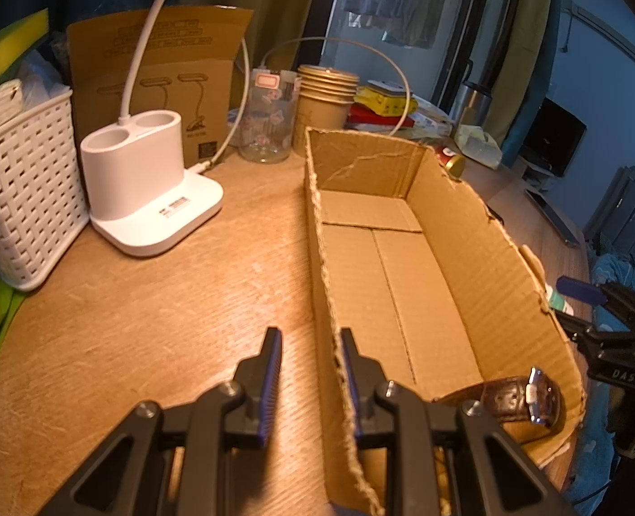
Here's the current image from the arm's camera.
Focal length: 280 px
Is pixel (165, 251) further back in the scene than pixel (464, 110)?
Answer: No.
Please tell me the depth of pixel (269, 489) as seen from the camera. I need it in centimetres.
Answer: From the lens, pixel (269, 489) is about 9.0 cm away.
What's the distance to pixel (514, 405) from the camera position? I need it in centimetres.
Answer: Pixel (514, 405) appears at a camera distance of 7.7 cm.
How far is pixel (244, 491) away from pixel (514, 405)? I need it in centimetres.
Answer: The distance of pixel (244, 491) from pixel (514, 405) is about 12.0 cm.
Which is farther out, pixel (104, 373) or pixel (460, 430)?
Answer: Given pixel (104, 373) and pixel (460, 430), the farther one from the lens is pixel (104, 373).
